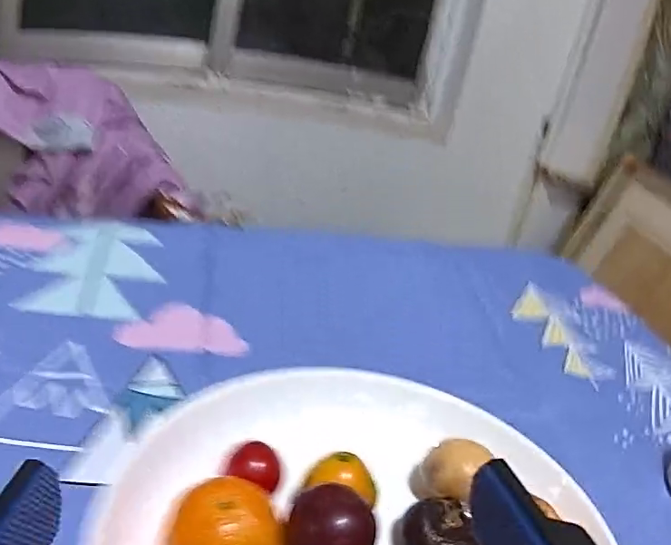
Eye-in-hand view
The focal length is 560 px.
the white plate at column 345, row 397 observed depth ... 30.6 cm.
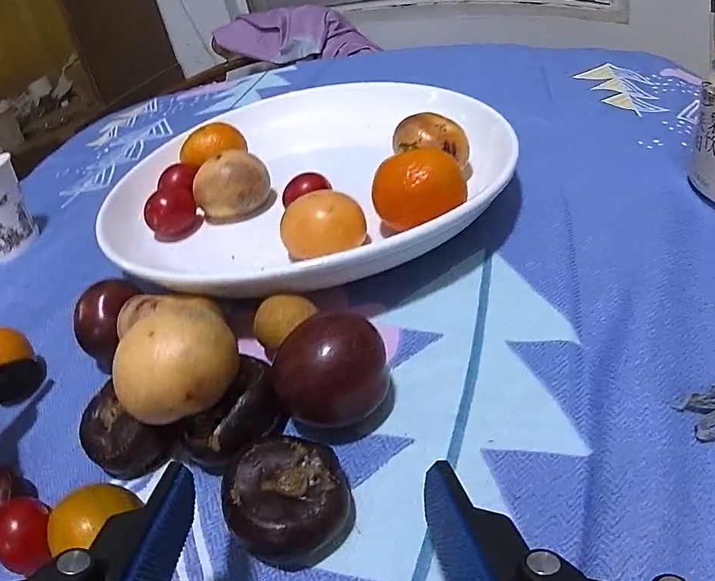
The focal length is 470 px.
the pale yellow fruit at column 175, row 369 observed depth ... 13.4 cm.
